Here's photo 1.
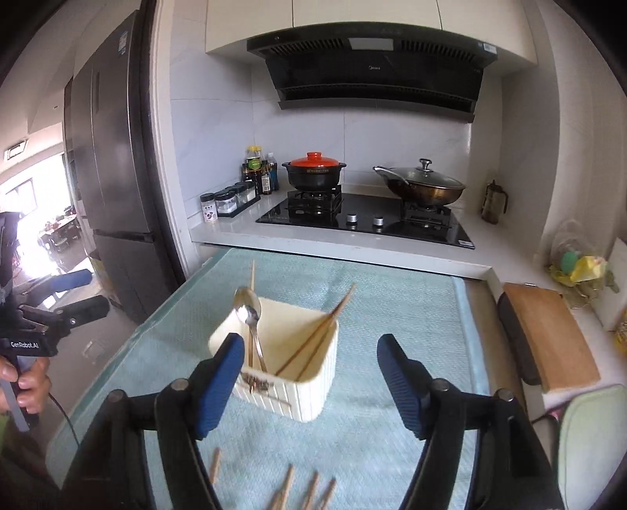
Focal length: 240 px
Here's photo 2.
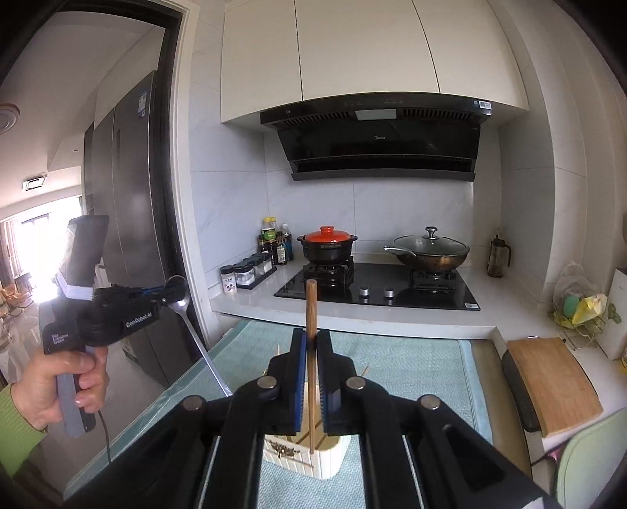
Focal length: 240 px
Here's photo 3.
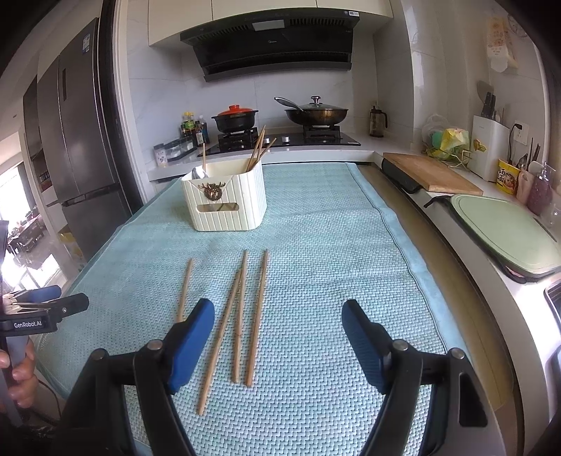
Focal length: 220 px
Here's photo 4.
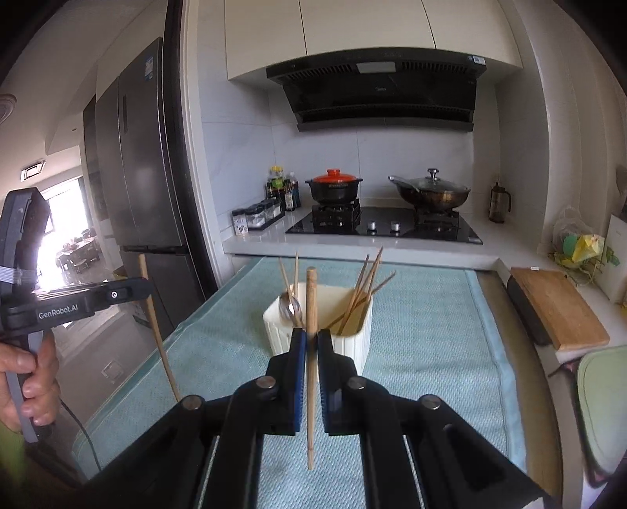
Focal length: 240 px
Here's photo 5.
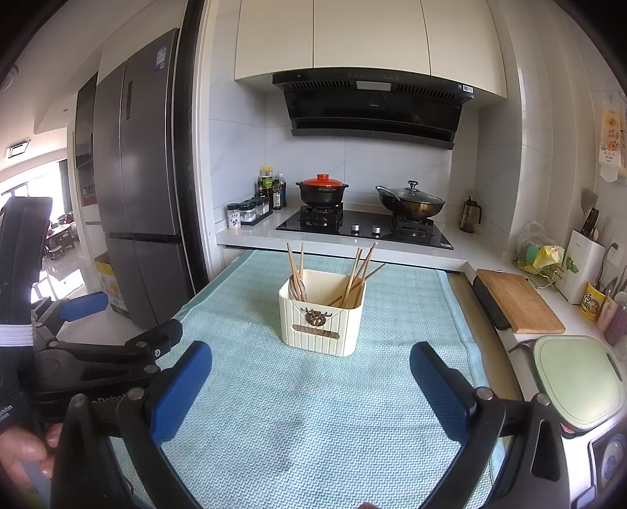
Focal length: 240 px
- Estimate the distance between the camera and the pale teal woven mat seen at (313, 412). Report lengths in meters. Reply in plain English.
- I'd estimate 0.364 m.
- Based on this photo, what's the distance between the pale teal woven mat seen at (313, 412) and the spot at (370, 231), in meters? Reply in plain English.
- That's roughly 0.802 m.
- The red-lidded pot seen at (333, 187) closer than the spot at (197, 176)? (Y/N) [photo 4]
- N
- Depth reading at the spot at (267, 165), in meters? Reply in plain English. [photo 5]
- It's about 1.380 m away.
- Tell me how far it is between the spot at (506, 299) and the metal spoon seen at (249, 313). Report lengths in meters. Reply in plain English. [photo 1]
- Straight line: 0.576 m.
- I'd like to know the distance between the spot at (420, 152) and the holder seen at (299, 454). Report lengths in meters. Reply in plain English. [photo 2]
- Straight line: 1.092 m.
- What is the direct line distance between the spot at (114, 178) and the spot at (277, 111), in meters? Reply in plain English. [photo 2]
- 0.907 m or so.
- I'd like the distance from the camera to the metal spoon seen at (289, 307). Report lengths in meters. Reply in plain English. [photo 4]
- Close to 0.431 m.
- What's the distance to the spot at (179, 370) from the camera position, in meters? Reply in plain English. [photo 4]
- Somewhere near 0.433 m.
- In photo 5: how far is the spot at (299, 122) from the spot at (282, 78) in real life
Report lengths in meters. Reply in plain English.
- I get 0.337 m.
